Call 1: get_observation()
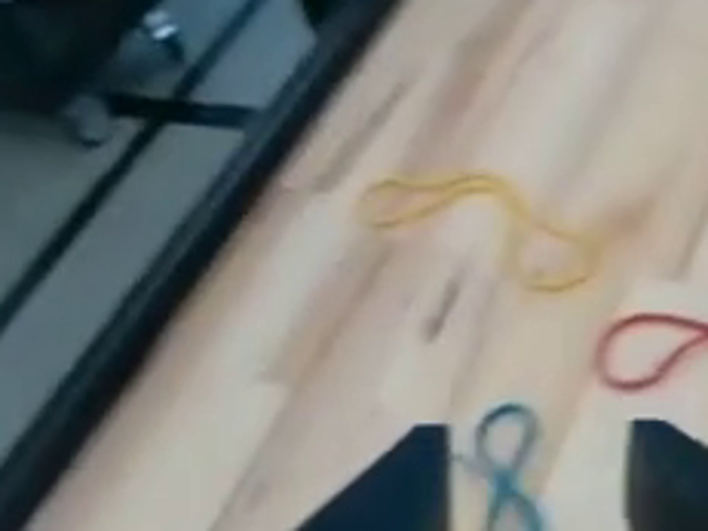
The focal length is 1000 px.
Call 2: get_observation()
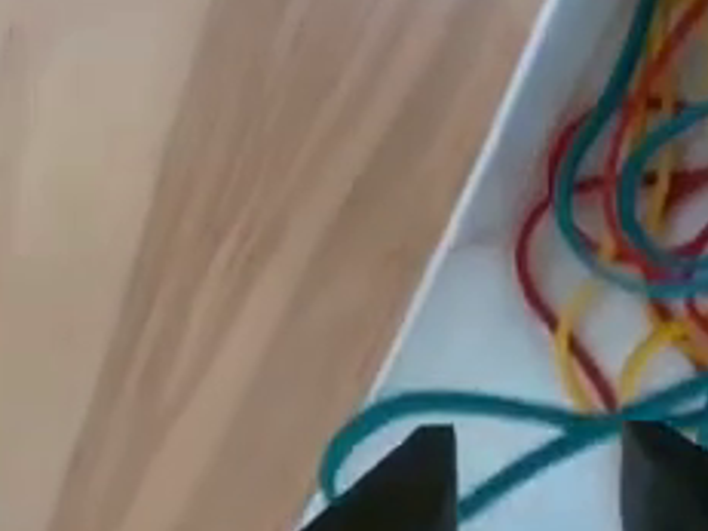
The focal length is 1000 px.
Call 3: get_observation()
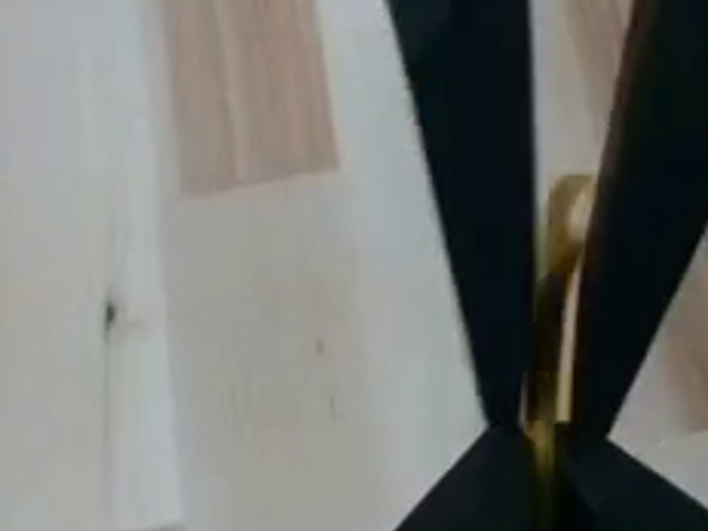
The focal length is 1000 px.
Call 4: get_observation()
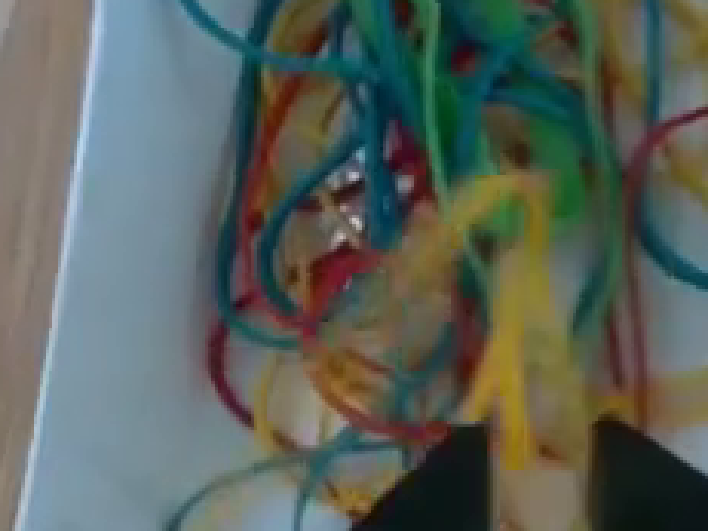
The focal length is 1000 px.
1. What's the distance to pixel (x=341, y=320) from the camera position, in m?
0.17 m
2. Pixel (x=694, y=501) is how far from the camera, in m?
0.08 m
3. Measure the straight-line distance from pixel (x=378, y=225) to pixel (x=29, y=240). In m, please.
0.08 m
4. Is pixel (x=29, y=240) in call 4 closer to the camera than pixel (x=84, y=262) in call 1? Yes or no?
yes
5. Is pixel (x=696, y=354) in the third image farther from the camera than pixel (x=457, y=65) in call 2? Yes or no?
yes
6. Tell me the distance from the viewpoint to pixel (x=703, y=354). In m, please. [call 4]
0.17 m
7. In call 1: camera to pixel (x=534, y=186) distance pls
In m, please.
0.48 m
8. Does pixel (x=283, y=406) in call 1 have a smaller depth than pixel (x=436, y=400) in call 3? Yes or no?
no
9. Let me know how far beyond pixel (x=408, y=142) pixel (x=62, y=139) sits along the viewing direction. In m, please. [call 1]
1.97 m
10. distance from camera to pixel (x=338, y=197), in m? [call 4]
0.18 m
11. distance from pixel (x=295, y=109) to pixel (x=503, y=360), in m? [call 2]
0.06 m
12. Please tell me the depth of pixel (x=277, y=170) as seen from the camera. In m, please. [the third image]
0.24 m
